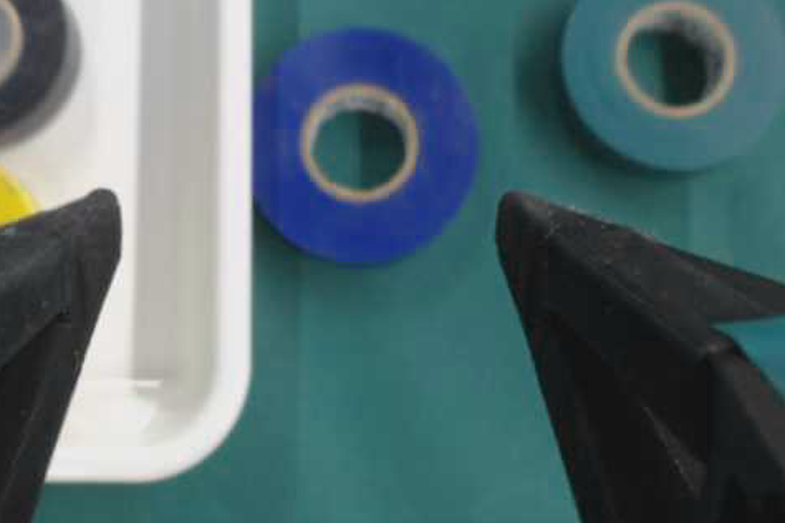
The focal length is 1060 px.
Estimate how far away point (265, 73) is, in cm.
35.1
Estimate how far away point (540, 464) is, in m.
0.33
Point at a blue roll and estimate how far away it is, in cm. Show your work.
Position in the image: (381, 73)
Edges: (366, 30), (366, 262)
Apparent span = 262 - 30 = 232 px
Actual span ≈ 7.4 cm
Distance = focal length × actual span / apparent span = 1060 × 7.4 / 232 = 33.8 cm
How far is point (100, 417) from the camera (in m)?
0.32
